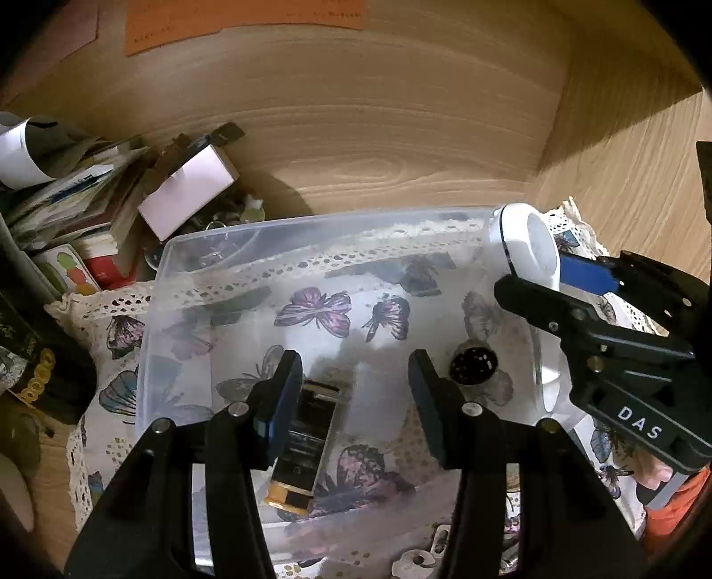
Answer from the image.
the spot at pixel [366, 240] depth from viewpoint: 24.0 centimeters
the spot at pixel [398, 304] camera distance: 21.4 centimeters
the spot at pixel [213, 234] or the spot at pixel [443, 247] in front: the spot at pixel [213, 234]
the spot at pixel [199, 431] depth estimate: 6.9 centimeters
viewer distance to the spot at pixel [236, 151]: 21.2 centimeters
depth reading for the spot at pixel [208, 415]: 13.6 centimeters
